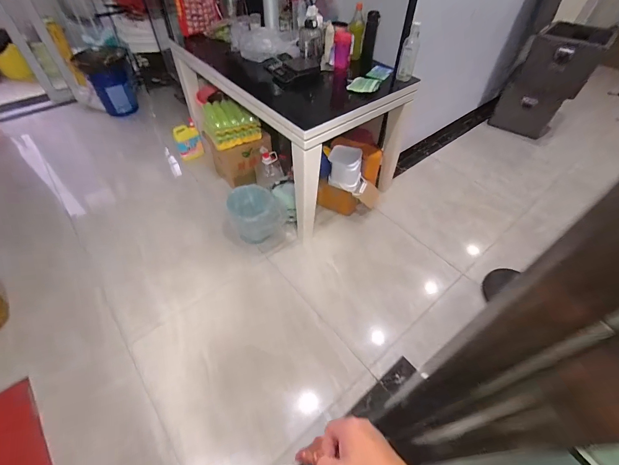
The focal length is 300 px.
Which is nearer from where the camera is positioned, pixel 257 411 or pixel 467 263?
pixel 257 411

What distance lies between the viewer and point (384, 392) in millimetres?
1272

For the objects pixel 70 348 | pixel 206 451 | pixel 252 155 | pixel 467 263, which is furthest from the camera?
pixel 252 155

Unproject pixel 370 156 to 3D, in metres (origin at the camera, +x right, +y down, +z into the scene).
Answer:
(0.371, -0.464, 1.816)

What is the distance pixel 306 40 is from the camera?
155.6 centimetres

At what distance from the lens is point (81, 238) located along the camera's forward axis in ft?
6.139

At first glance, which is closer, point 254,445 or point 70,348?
point 254,445

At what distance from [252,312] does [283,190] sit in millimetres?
712

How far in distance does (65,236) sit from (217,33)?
1.598 meters

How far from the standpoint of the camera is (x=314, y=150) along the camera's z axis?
1.322 meters

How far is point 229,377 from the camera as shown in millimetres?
1305

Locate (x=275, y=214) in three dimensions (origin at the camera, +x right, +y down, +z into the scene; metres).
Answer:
(-0.189, -0.102, 1.674)

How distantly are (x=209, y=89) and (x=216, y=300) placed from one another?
1.504m

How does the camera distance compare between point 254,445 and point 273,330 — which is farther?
point 273,330

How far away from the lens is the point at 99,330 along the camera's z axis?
4.515 ft

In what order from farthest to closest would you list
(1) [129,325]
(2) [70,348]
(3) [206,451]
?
1. (1) [129,325]
2. (2) [70,348]
3. (3) [206,451]

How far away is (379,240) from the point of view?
1789mm

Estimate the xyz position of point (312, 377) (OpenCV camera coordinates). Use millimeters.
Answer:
(15, 650, 1334)

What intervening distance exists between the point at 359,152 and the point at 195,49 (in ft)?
4.406

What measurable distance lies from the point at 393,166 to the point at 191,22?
5.024 feet

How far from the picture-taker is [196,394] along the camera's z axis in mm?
1252

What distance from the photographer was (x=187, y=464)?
3.677ft

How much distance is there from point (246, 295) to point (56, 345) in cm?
85.3
